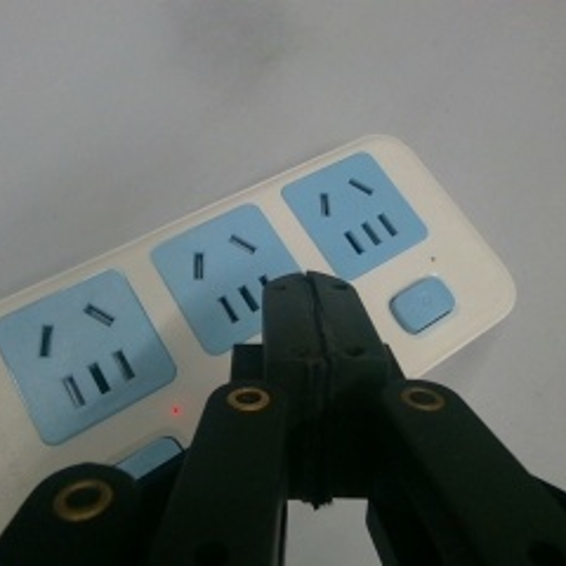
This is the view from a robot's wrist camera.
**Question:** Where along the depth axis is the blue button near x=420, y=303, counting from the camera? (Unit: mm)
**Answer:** It's 144 mm away.

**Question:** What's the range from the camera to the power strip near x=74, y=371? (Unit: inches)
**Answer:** Roughly 4.8 in.

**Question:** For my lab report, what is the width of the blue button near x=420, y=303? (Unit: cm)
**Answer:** Around 1.2 cm, I'd say.

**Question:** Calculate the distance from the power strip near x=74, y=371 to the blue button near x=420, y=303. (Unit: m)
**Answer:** My estimate is 0.093 m.

